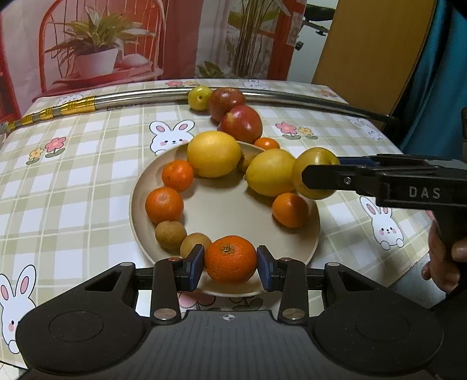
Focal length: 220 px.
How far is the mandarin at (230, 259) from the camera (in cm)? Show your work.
Actual span ≈ 3.2 cm
Opposite edges: (229, 235), (232, 284)
Span in the image = √((232 − 229)² + (284 − 235)²) = 49 px
Distance = focal length × actual span ÷ span in the image = 220 × 3.2 ÷ 49 = 14.4 cm
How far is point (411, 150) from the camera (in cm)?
52.8
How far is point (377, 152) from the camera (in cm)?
40.2
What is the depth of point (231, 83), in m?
0.501
